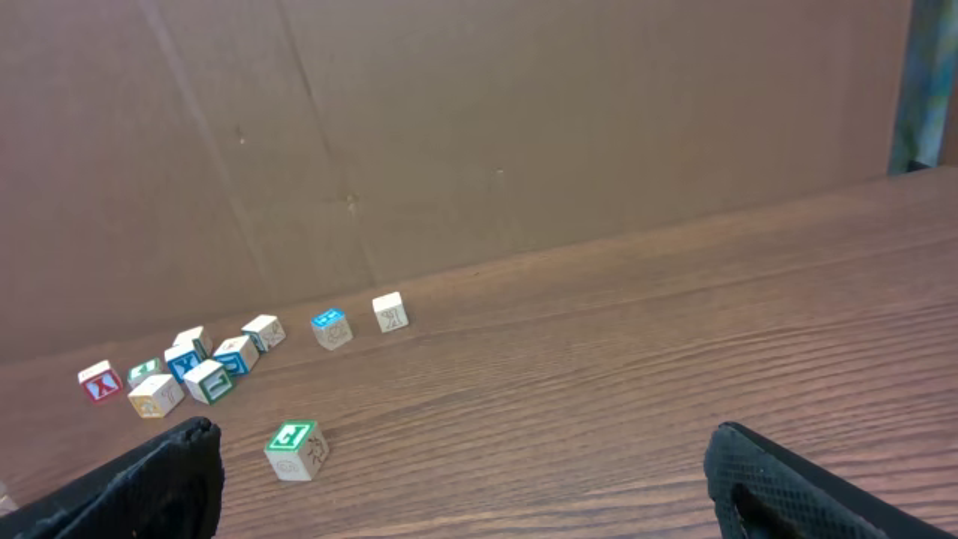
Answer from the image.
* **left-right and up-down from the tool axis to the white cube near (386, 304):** Left 9.6 centimetres, down 17.9 centimetres.
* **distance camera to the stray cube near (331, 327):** 51.0 centimetres.
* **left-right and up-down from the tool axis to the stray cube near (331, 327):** Left 15.3 centimetres, down 19.8 centimetres.
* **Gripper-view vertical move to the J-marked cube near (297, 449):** Down.
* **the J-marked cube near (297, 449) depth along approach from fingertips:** 18.7 centimetres.
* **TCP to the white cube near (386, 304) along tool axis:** 38.2 centimetres.
